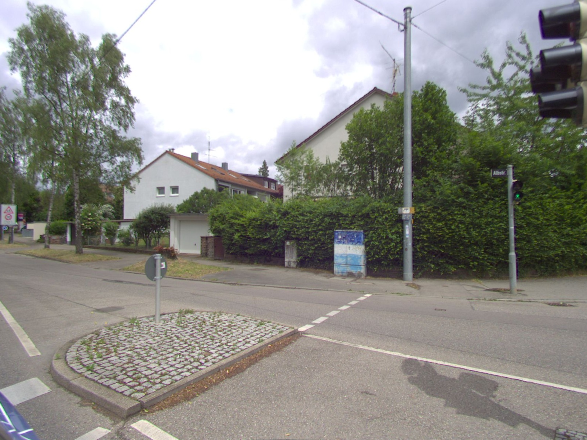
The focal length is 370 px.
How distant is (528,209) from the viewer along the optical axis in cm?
1214

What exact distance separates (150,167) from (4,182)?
45.9 feet

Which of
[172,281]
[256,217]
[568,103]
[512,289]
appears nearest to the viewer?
[568,103]

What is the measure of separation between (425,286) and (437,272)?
4.42 feet

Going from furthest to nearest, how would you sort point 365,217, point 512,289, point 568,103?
point 365,217
point 512,289
point 568,103

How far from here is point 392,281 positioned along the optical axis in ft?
42.0

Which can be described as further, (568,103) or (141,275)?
(141,275)

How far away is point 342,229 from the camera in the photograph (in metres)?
13.7

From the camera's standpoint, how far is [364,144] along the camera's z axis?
1549 cm

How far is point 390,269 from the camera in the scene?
1317 centimetres

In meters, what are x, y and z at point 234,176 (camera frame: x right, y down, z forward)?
(-8.22, -5.82, 50.49)

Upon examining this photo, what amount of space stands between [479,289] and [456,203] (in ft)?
9.83

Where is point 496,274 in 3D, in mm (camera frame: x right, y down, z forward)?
(6817, 1775, 12459)

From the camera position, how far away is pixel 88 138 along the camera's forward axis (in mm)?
20661

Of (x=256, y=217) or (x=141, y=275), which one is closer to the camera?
(x=141, y=275)

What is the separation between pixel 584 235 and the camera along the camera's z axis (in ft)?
39.8

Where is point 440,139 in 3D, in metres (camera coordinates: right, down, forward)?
(5.44, -2.91, 13.68)

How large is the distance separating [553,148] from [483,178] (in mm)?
4195

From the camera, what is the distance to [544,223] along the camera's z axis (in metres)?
12.0

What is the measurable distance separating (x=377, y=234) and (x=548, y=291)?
202 inches

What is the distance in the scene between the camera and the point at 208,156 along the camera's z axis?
48827 millimetres

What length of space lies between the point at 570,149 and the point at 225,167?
1618 inches
